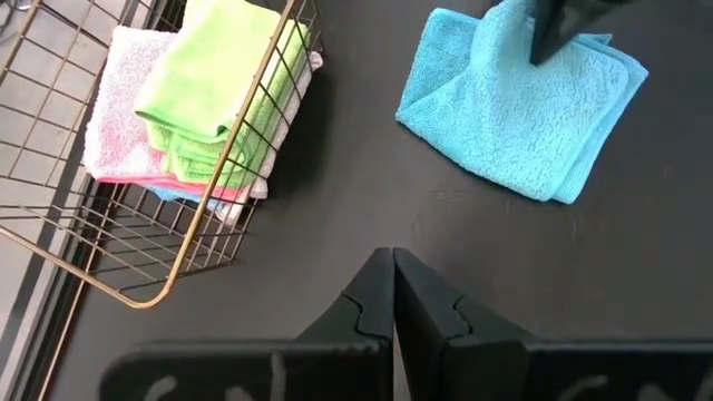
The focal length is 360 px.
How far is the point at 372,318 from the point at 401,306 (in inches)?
1.03

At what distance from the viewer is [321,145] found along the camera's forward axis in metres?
0.354

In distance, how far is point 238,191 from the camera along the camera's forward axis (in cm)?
31.6

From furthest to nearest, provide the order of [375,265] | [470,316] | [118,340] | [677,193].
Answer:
[118,340], [677,193], [375,265], [470,316]

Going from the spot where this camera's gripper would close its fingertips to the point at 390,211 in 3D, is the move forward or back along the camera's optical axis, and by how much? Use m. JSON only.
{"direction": "forward", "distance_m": 0.220}

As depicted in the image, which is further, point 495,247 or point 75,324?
point 75,324

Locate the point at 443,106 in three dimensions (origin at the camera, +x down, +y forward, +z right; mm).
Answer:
(-89, 327, 77)

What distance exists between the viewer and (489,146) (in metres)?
0.316

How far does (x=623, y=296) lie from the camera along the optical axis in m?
0.279

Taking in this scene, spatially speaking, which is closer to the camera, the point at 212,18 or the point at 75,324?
the point at 212,18

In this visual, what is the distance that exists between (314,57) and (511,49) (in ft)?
0.586

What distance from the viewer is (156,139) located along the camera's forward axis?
11.25 inches

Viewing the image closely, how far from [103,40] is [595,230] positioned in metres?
0.546

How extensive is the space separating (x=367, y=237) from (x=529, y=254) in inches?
5.47

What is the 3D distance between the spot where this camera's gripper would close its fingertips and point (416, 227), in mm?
217

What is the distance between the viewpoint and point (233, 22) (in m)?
0.309

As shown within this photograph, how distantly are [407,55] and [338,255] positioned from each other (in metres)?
0.204

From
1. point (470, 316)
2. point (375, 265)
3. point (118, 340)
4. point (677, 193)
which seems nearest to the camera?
point (470, 316)

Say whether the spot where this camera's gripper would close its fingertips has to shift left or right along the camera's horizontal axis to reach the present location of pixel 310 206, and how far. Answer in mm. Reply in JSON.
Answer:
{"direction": "left", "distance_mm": 57}

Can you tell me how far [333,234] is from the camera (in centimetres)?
33.8

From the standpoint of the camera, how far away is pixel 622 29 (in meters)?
0.310

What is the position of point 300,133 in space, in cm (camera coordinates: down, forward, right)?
(-7.1, 36.0, -5.9)

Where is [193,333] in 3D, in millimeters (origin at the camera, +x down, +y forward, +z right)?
(127, 353, -164)

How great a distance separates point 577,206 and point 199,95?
1.048ft

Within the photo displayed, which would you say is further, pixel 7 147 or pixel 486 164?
pixel 7 147

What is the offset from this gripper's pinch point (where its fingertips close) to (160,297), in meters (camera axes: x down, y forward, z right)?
(0.040, 0.116, -0.135)

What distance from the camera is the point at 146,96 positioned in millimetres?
284
